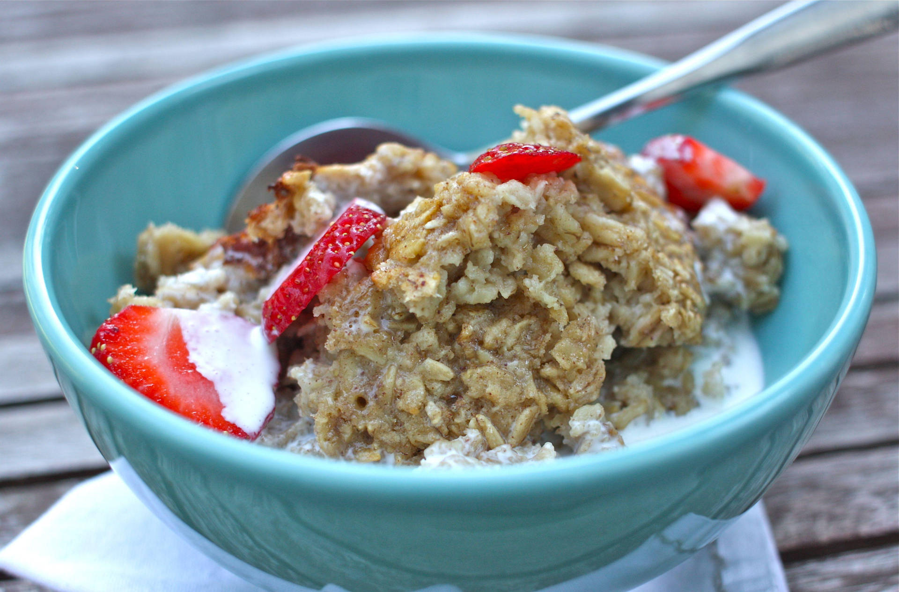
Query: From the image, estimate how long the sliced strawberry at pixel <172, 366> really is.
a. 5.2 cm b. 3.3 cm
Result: b
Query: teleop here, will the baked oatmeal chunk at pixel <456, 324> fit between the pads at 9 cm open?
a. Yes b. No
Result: a
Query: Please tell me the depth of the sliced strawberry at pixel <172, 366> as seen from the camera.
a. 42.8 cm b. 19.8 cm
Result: b
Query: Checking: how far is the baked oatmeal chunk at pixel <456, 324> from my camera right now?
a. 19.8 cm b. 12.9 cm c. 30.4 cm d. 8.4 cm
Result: a
